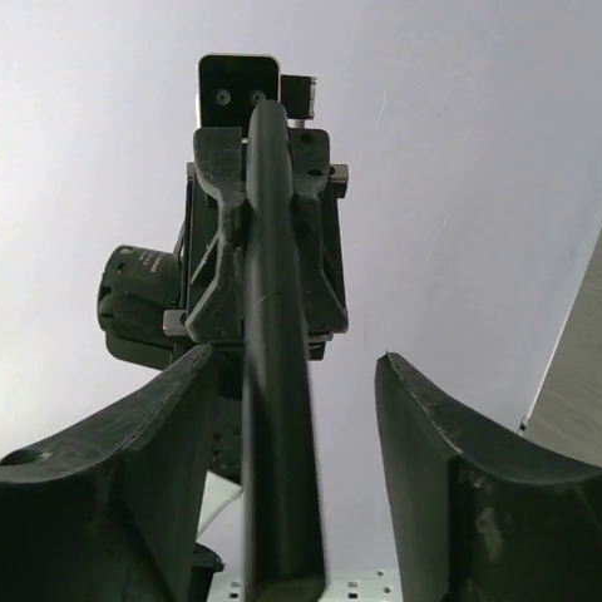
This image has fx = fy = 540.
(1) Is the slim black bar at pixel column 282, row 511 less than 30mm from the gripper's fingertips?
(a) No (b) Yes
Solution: a
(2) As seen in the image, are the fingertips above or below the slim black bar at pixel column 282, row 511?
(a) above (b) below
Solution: a
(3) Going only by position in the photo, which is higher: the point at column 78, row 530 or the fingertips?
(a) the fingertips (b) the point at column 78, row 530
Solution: a
